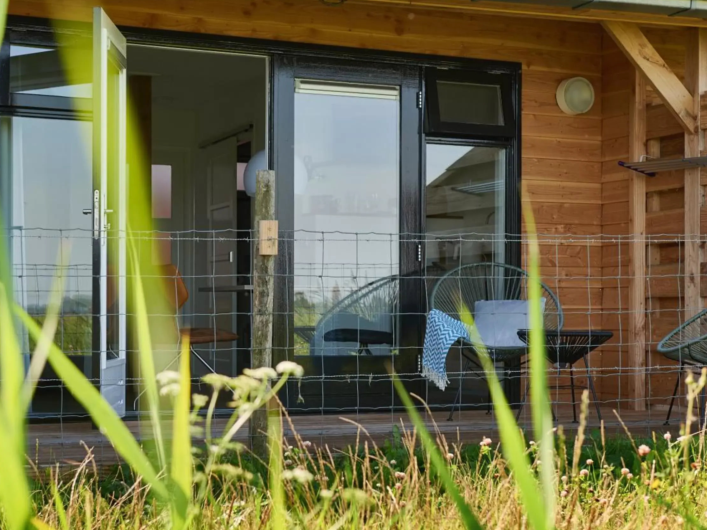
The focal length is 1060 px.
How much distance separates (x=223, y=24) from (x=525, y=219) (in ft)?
6.74

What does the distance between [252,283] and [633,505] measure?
187 centimetres

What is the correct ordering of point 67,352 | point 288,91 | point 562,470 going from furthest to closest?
1. point 288,91
2. point 67,352
3. point 562,470

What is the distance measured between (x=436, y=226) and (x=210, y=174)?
3724 mm

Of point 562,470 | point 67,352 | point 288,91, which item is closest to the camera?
point 562,470

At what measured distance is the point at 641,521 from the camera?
1.86m

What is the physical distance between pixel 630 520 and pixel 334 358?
4133 millimetres

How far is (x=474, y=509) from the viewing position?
214 cm

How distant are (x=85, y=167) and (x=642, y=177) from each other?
3.21 metres

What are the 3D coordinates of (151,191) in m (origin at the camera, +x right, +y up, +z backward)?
(-1.74, 0.63, -9.13)

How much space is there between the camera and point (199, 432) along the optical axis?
0.77 meters

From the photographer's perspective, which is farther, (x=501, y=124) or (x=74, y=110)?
(x=501, y=124)

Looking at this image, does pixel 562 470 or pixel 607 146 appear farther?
pixel 607 146

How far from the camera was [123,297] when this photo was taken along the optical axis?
511 centimetres

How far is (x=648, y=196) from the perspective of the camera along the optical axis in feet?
20.8

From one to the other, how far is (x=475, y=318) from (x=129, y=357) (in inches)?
75.1

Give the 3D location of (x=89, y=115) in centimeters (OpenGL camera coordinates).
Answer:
(-136, 77, -543)

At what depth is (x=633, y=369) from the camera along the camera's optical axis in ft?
16.4

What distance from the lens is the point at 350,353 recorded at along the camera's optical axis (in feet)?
19.9

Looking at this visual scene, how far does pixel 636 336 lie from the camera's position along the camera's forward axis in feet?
20.6

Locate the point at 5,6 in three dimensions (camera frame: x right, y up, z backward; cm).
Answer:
(-17, 12, -50)

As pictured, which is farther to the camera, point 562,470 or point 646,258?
point 646,258

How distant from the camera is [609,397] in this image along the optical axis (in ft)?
22.0
